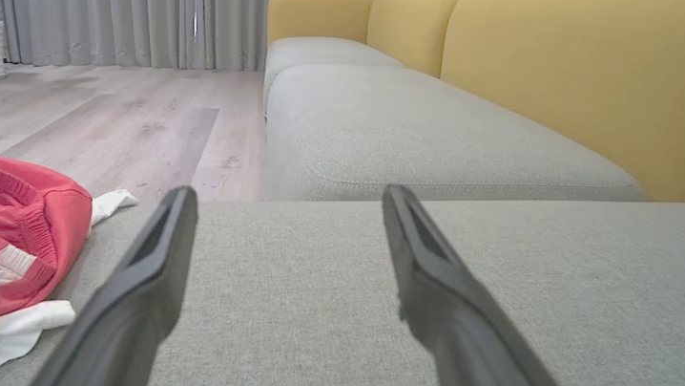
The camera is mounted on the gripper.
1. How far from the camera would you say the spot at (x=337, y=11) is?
Approximately 2.74 m.
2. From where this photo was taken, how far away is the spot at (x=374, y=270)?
It's roughly 0.36 m from the lens.
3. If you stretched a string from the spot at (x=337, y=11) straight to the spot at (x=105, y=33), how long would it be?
Estimated: 1.91 m.
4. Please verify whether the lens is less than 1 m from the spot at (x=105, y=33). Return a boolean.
False
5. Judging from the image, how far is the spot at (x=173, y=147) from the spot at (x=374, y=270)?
That's roughly 1.58 m.
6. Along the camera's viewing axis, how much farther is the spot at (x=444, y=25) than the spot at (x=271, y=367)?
Close to 1.46 m.
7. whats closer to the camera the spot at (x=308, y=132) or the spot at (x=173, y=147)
the spot at (x=308, y=132)
